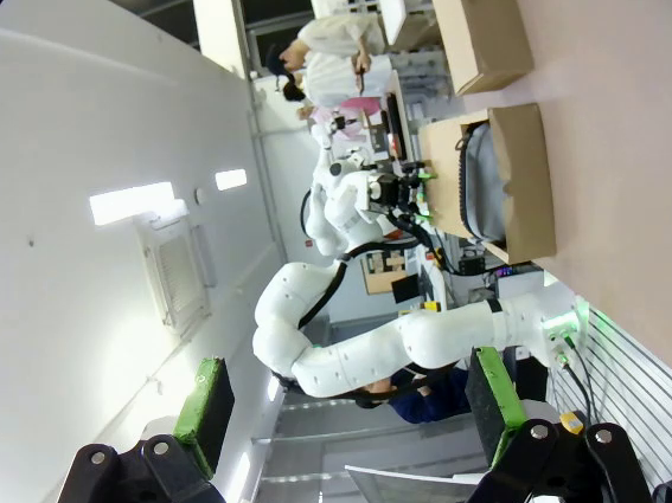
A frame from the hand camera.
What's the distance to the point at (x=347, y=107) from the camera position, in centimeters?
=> 401 centimeters
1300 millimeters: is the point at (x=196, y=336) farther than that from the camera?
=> yes
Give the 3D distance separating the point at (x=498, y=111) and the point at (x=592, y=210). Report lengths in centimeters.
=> 20 centimeters
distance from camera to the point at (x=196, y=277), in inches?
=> 128 inches
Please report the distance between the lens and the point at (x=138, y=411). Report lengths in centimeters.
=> 217 centimeters
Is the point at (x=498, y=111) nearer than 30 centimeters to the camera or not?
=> no
